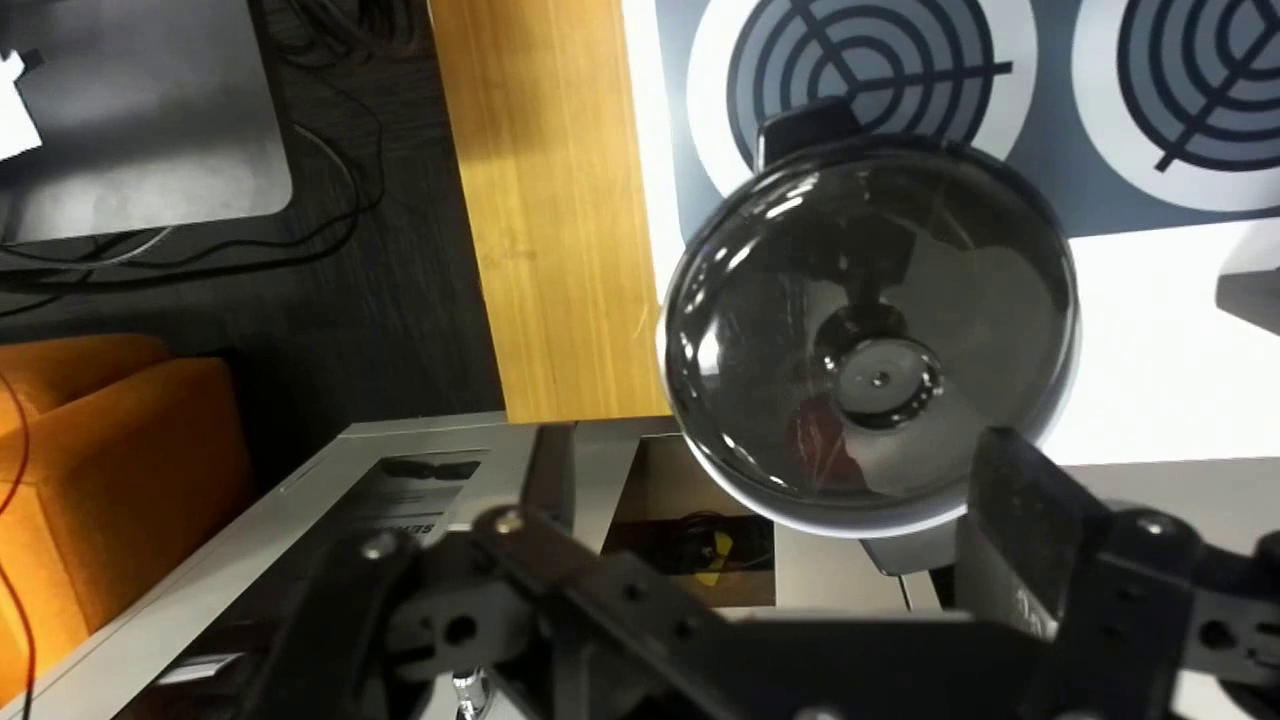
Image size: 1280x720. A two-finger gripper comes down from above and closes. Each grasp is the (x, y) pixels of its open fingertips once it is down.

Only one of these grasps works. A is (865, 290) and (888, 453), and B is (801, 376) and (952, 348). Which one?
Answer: B

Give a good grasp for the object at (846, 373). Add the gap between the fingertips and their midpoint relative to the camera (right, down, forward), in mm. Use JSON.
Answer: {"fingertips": [[792, 383], [965, 363]], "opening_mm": 45, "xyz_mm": [64, 3, 197]}

